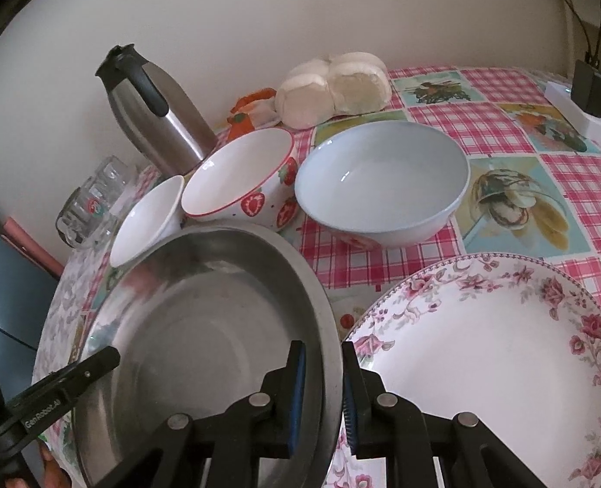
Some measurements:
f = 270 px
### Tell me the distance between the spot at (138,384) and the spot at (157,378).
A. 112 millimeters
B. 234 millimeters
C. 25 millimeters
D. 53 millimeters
C

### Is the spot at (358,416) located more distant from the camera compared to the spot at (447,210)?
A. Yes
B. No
B

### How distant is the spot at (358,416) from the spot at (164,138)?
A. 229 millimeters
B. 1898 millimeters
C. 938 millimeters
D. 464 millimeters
D

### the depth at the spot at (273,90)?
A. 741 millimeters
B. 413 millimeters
B

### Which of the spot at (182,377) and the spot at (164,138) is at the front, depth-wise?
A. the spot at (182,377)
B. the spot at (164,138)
A

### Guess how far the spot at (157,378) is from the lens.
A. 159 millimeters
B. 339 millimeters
A

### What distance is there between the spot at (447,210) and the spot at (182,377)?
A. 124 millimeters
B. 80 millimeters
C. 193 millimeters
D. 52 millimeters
C

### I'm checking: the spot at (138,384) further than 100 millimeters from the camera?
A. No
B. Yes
B

